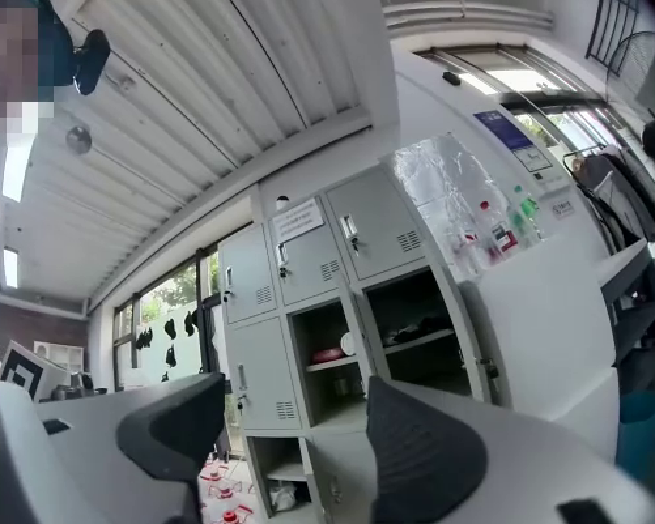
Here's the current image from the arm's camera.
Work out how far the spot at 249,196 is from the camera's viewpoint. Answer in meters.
1.636 m
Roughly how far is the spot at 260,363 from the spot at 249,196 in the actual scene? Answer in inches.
57.1 in
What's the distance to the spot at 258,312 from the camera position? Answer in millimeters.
741 mm
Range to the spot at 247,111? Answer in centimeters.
127.1 cm
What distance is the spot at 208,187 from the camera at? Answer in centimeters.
172.0 cm
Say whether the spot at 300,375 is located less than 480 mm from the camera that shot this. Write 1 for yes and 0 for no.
0
